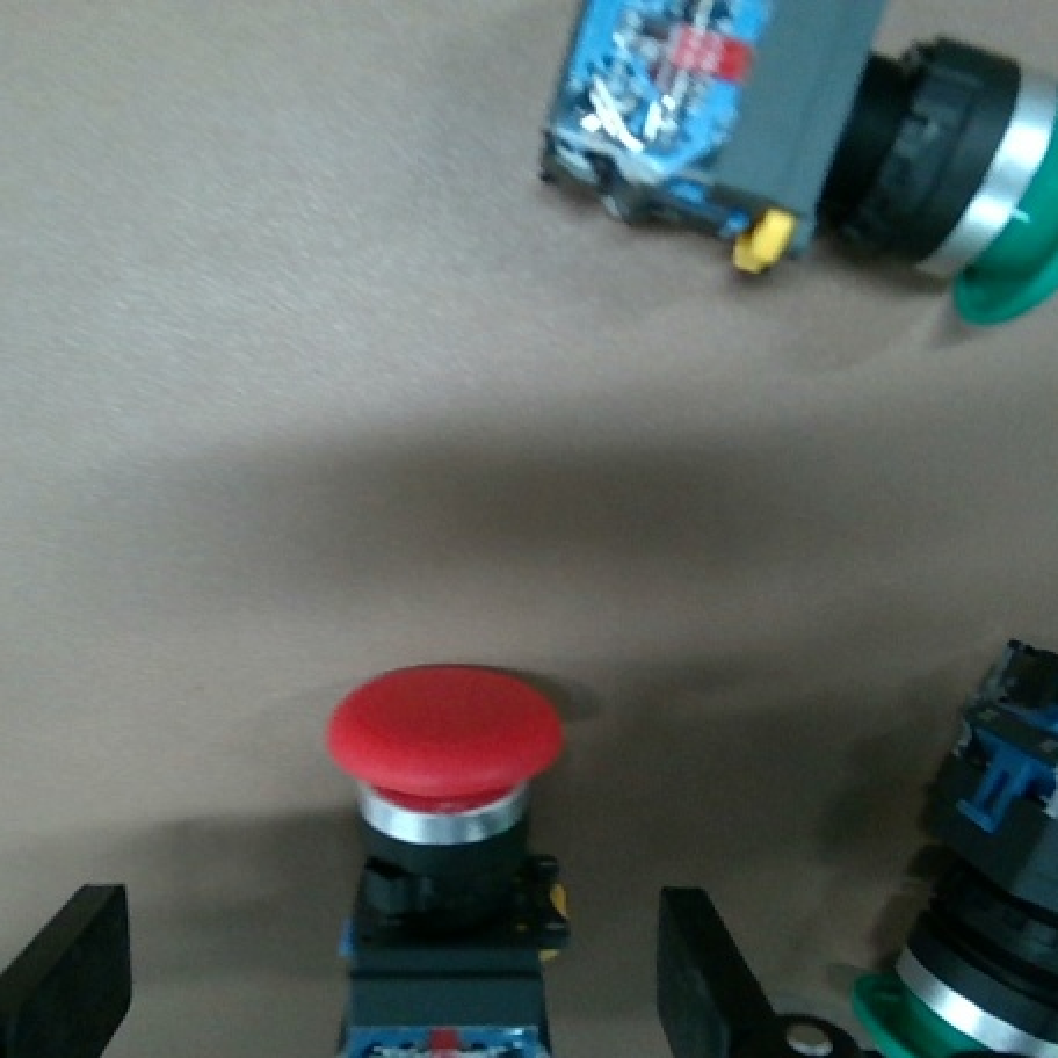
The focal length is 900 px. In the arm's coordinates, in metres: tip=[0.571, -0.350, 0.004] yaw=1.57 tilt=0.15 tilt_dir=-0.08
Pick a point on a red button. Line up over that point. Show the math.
Red button: pixel (441, 736)
Spot straight below the gripper: (396, 906)
Error right in the picture ≈ 0.009 m
Error up in the picture ≈ 0.036 m
Picture right, in the arm's axes = (cos(yaw), sin(yaw)) = (cos(1.57), sin(1.57)) = (0.001, 1.000)
Picture up, in the arm's axes = (-sin(yaw), cos(yaw)) = (-1.000, 0.001)
Move = error right × picture right + error up × picture up = 0.009 × (0.001, 1.000) + 0.036 × (-1.000, 0.001) = (-0.036, 0.009) m
Target = tip + move = (0.571, -0.350) + (-0.036, 0.009) = (0.535, -0.341) m
Distance to move = √((-0.036)² + 0.009²) = 0.037 m
Lined up already (within 0.02 m)? 0.037 ≥ 0.02, so no
